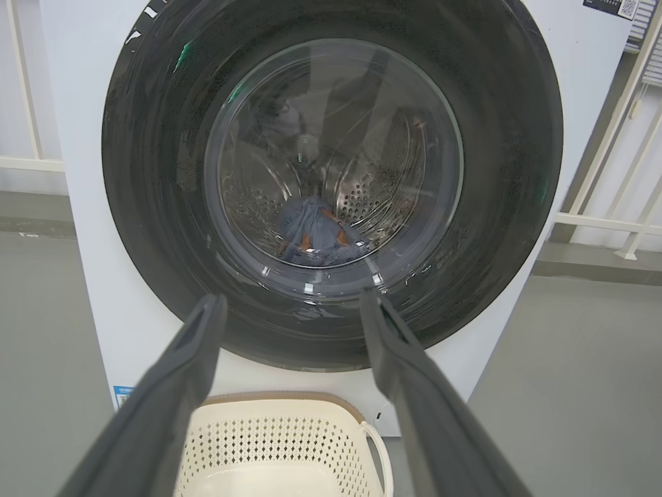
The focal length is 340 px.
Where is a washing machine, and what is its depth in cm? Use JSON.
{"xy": [388, 116], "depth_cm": 36.9}
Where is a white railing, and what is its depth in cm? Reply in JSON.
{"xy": [603, 216], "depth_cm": 137.2}
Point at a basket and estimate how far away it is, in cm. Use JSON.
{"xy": [274, 447], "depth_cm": 52.7}
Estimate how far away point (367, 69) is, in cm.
33.4
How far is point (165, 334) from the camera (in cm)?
44.4
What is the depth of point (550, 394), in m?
0.72
